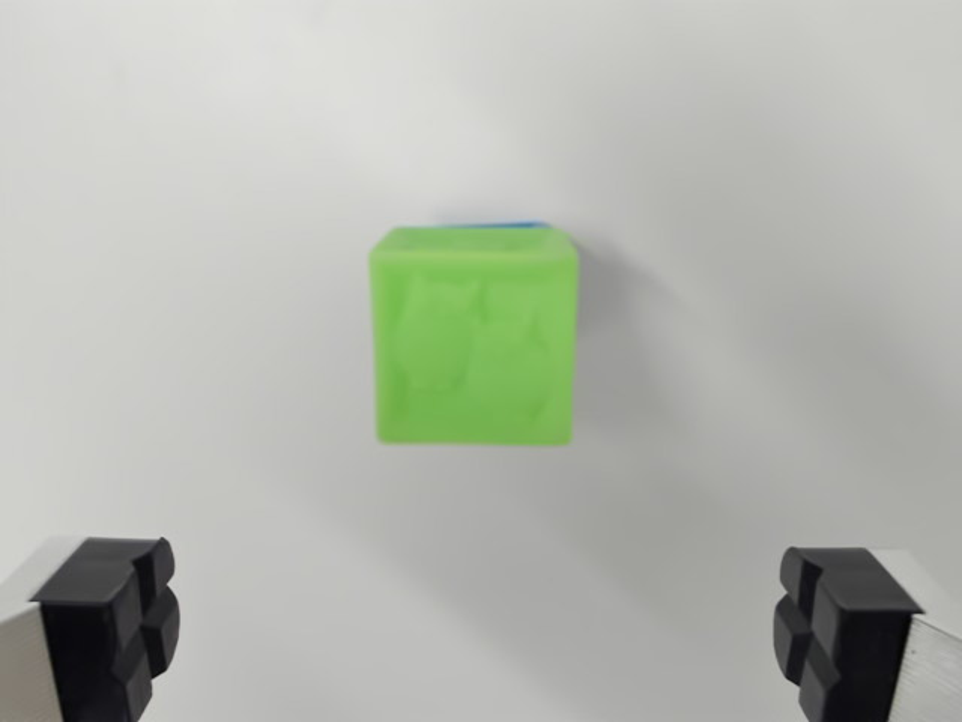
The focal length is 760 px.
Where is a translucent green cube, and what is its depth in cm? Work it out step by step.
Pixel: (475, 304)
Endpoints: (375, 334), (574, 334)
Apparent size = 574 - 375 = 199 px
Real size ~ 5.3 cm
Depth = focal length * real size / apparent size = 760 * 5.3 / 199 = 20.2 cm
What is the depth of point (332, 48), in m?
0.278
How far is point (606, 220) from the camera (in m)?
0.296
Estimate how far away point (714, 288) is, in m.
0.303
